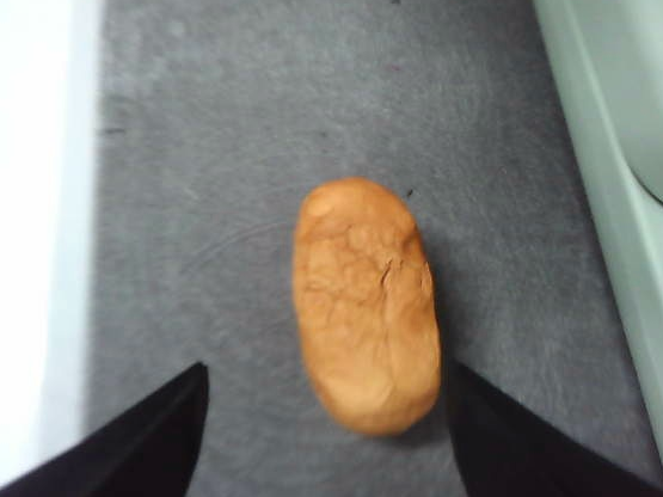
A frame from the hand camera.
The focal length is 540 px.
Query: Jaw opening for the potato?
Result: Width-wise, the potato comes in at 1.9 inches.
Query: How long is the potato physically?
Result: In the real world, the longest dimension of the potato is about 3.7 inches.
Query: Could you estimate how far the potato is from the camera?
Result: The potato lies at roughly 7.2 inches from the camera.
